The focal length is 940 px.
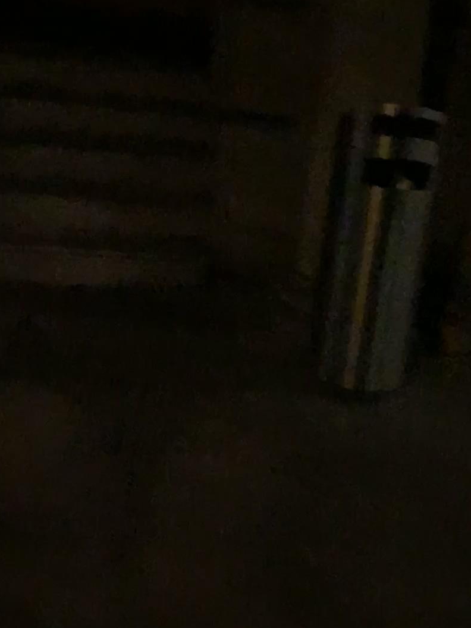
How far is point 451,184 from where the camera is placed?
4.05 meters

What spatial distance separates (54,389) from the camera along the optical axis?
3239mm

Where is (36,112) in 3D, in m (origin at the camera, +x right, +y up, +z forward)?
(-0.99, 1.01, 4.74)

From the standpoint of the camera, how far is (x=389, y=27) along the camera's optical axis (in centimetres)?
332

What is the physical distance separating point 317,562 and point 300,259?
1.76 m

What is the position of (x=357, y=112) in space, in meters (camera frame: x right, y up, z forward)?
(0.43, 0.71, 3.27)

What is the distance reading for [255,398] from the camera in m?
3.29

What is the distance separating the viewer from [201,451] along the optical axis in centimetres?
294

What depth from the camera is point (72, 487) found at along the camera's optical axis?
2.70 m

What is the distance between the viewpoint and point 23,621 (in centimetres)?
219

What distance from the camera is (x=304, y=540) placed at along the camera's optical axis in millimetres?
2545

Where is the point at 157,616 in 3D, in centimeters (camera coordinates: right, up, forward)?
(-18, -69, 223)

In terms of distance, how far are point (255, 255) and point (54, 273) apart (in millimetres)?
905

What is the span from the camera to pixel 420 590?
2.39 m
